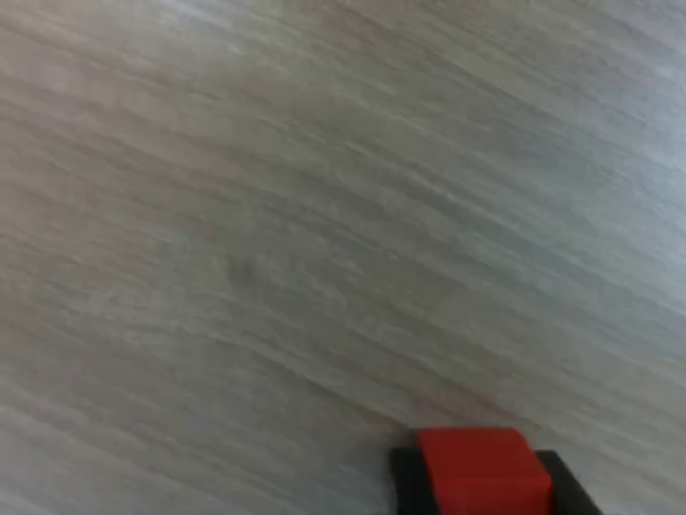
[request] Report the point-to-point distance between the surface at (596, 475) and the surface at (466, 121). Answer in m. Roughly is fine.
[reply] Estimated: 0.09 m.
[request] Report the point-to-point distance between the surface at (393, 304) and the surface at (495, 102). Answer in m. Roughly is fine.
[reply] Estimated: 0.05 m.
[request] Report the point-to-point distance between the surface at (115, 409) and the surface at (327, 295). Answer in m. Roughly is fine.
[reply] Estimated: 0.06 m.
